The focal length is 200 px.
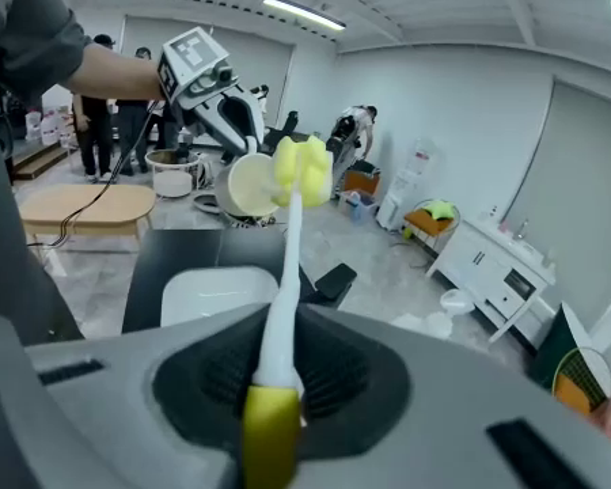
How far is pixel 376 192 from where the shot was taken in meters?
3.263

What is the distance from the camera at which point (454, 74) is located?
173.1cm

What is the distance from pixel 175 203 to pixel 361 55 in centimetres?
414.7

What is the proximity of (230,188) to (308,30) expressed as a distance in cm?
488.0

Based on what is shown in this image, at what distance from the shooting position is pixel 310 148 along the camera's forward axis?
0.508 ft

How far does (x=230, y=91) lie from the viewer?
9.11 inches

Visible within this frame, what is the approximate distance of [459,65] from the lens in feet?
5.350

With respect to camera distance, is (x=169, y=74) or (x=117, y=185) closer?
(x=169, y=74)

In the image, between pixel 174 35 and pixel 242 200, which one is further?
pixel 174 35

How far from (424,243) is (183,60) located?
120.45 inches

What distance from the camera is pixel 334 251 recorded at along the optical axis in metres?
2.110

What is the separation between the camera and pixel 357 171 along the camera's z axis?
2997 millimetres

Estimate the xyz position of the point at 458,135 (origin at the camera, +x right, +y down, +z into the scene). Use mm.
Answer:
(1904, -1239, 1965)

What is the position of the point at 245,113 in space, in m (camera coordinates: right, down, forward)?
(-0.089, -0.192, 0.255)

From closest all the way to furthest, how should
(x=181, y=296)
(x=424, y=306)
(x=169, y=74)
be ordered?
(x=169, y=74) → (x=181, y=296) → (x=424, y=306)

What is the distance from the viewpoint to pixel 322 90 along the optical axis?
12.454ft

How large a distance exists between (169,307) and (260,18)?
4808 millimetres

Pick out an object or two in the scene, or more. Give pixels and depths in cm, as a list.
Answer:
- sponge (303,167): 15.3 cm
